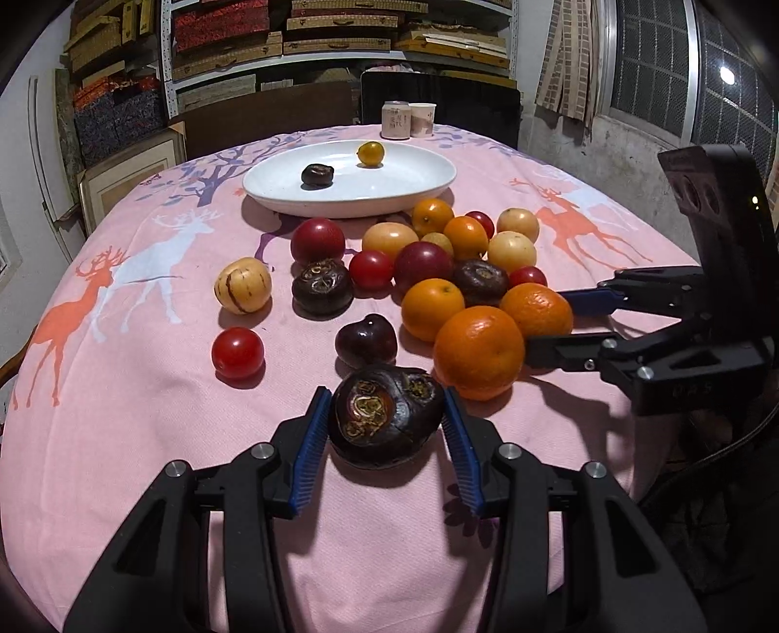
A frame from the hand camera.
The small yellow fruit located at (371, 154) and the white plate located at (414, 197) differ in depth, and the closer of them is the white plate.
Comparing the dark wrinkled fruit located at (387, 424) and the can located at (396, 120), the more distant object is the can.
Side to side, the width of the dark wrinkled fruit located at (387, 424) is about 4.2 cm.
